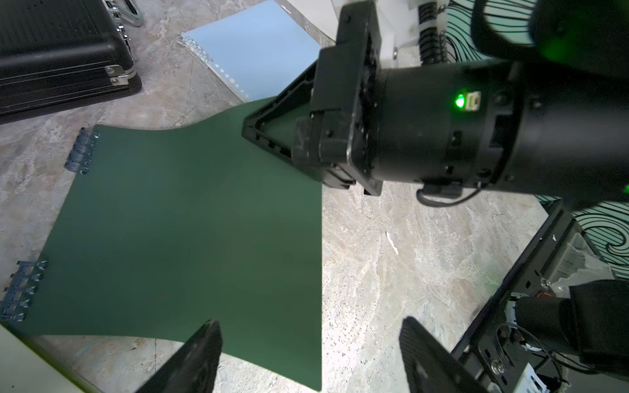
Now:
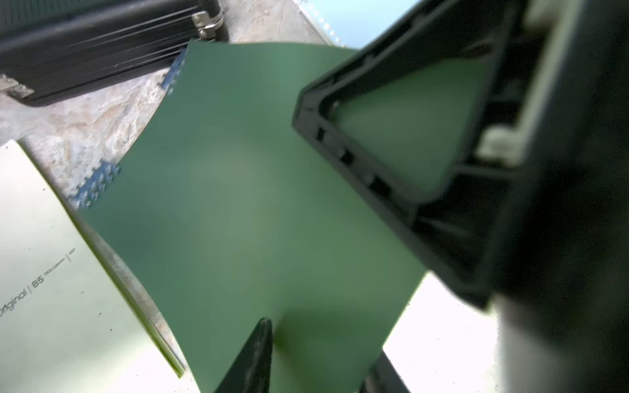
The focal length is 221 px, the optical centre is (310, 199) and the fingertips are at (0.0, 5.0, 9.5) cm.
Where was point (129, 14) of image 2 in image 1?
[34, 62]
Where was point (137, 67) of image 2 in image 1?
[34, 108]
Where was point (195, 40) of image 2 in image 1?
[106, 87]
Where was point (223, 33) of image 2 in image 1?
[136, 82]
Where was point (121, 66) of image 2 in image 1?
[15, 107]
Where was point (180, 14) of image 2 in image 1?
[92, 65]
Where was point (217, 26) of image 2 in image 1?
[130, 76]
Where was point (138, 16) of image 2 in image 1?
[45, 65]
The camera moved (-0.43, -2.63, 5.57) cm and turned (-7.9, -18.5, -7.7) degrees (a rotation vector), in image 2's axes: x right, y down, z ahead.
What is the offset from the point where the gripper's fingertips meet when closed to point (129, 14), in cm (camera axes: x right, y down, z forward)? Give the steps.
Match in image 1: (34, 62)
Lens distortion: small
With the camera's turn undone = (34, 62) rotated by (7.9, 18.5, 7.7) degrees = (169, 34)
Disparity in x = 169 - 129 = 40 px
Pixels from centre = 169 - 310 = -141 px
Depth = (focal length * move right - pixels from centre * move ahead) / disparity = (221 * (-0.43) - (-141) * 5.57) / 40 = (-95.03 - (-785.37)) / 40 = 690.34 / 40 = 17.3 cm
Right of the camera: about -14.3 cm
Down from the camera: about -13.7 cm
From the fingertips = (right, down, depth) - fingertips = (-14.3, -13.7, 17.3) - (0.0, 5.0, 9.5) = (-14.3, -18.7, 7.8) cm
Between the fingers? no
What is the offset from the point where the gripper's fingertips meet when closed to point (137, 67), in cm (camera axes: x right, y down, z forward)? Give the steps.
Match in image 1: (34, 108)
Lens distortion: small
With the camera's turn undone = (34, 108) rotated by (7.9, 18.5, 7.7) degrees = (169, 74)
Disparity in x = 169 - 137 = 32 px
Pixels from centre = 169 - 310 = -141 px
Depth = (focal length * move right - pixels from centre * move ahead) / disparity = (221 * (-0.43) - (-141) * 5.57) / 32 = (-95.03 - (-785.37)) / 32 = 690.34 / 32 = 21.6 cm
Right of the camera: about -17.0 cm
Down from the camera: about -12.2 cm
From the fingertips = (right, down, depth) - fingertips = (-17.0, -12.2, 21.6) - (0.0, 5.0, 9.5) = (-17.0, -17.2, 12.1) cm
Between the fingers? no
